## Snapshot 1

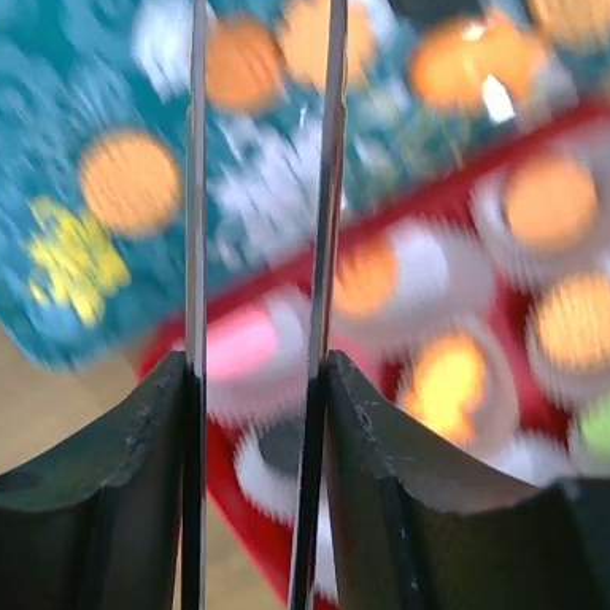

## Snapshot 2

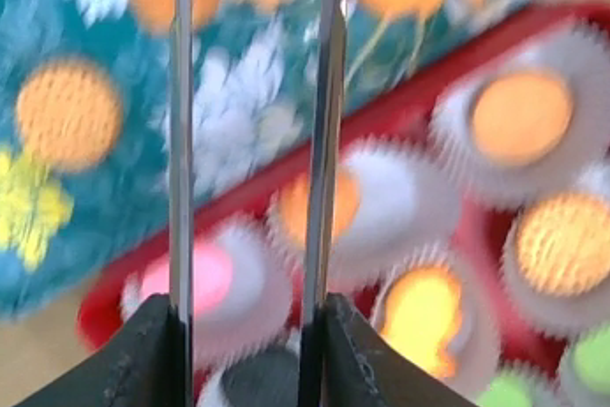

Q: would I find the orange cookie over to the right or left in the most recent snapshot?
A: Left
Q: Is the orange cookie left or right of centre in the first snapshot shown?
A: Left
